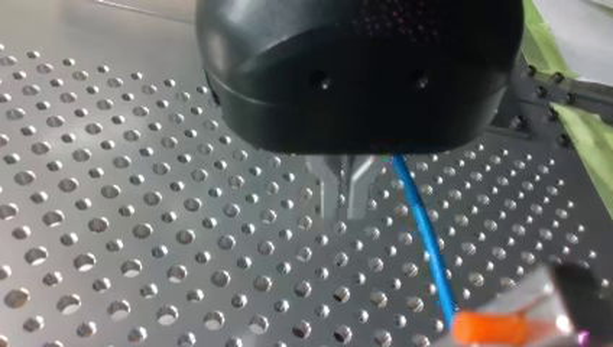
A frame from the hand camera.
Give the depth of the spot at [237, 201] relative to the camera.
9.4 inches
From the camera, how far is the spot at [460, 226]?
10.6 inches
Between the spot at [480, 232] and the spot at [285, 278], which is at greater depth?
the spot at [480, 232]
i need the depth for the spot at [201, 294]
8.0 inches
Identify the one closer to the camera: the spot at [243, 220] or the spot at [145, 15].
the spot at [243, 220]
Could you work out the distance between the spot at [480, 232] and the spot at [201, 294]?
6.7 inches
